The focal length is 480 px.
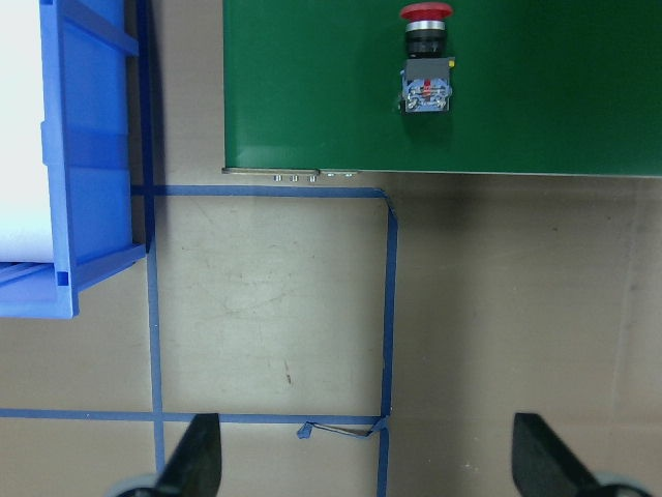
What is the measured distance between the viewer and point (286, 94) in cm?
38.7

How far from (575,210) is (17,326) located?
0.58 m

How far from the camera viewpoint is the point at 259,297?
48.6 cm

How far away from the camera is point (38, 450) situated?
0.51 m

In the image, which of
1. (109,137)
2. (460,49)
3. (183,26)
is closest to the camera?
(460,49)

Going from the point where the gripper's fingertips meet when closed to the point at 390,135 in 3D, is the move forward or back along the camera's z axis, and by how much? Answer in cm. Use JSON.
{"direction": "forward", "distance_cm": 23.2}

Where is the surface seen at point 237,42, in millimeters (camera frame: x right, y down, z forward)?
(-76, -164, 380)

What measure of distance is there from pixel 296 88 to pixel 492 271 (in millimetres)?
261

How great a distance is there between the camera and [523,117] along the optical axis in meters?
0.39

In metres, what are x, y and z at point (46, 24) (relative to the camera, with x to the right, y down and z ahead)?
(-0.190, -0.149, 0.315)

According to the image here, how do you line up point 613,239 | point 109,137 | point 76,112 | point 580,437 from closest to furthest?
1. point 76,112
2. point 109,137
3. point 613,239
4. point 580,437

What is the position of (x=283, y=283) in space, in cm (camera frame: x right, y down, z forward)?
(-5.0, 3.3, 48.4)

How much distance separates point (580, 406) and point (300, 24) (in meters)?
0.46

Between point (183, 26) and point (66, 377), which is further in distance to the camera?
point (66, 377)

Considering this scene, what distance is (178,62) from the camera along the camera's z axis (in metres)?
0.45

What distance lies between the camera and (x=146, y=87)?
1.489ft

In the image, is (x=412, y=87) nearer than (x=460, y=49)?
Yes

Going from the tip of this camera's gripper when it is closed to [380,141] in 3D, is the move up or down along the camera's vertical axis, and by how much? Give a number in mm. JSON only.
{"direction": "up", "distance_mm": 147}

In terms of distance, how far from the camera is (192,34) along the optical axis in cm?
44.6

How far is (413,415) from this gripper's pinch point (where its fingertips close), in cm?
37.2

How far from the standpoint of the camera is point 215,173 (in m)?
0.47

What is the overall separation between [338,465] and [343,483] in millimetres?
22

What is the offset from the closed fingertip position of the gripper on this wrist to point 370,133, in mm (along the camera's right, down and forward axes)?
(18, -153, 231)

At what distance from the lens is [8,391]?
503mm

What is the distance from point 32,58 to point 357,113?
11.51 inches

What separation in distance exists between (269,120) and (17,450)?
0.45 meters

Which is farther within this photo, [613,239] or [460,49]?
[613,239]
